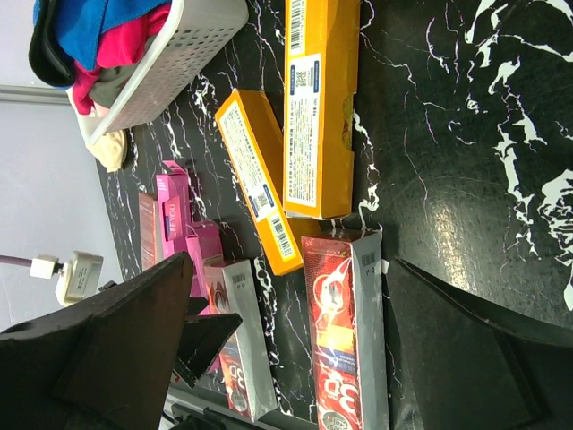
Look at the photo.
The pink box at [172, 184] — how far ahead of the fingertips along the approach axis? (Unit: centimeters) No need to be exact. 29 cm or so.
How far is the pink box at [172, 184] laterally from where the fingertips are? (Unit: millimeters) 169 mm left.
